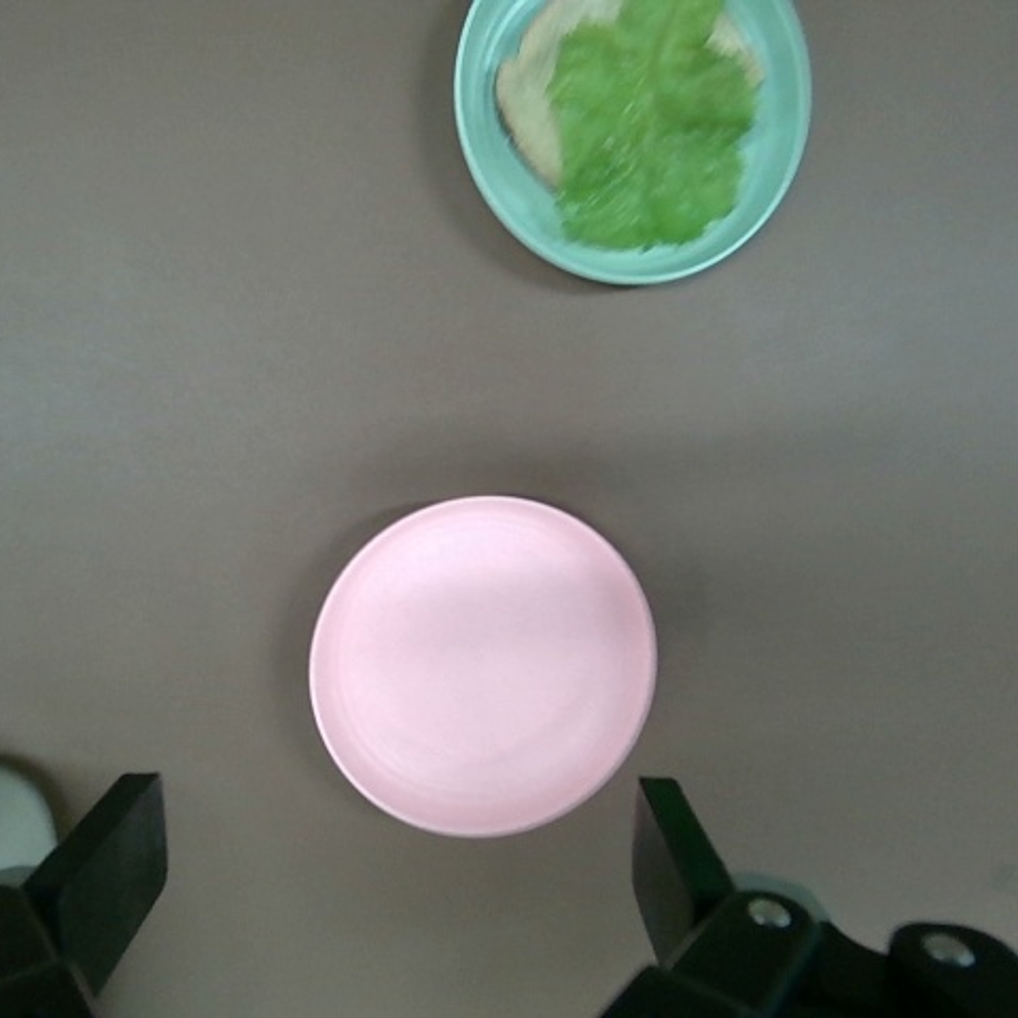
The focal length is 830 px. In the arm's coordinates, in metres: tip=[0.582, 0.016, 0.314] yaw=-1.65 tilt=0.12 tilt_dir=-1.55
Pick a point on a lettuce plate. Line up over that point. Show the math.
Lettuce plate: at (630, 130)
Where the gripper would land: (367, 589)
Gap right in the picture ≈ 0.145 m
Gap up in the picture ≈ 0.245 m
Picture right, in the arm's axes = (cos(yaw), sin(yaw)) = (cos(-1.65), sin(-1.65)) = (-0.079, -0.997)
Picture up, in the arm's axes = (-sin(yaw), cos(yaw)) = (0.997, -0.079)
Move = gap right * picture right + gap up * picture up = 0.145 * (-0.079, -0.997) + 0.245 * (0.997, -0.079) = (0.233, -0.164) m
Target = tip + move = (0.582, 0.016) + (0.233, -0.164) = (0.815, -0.148) m
Distance to move = sqrt(0.233^2 + (-0.164)^2) = 0.285 m
Lined up to begin with (within 0.02 m)? 0.285 >= 0.02, so no
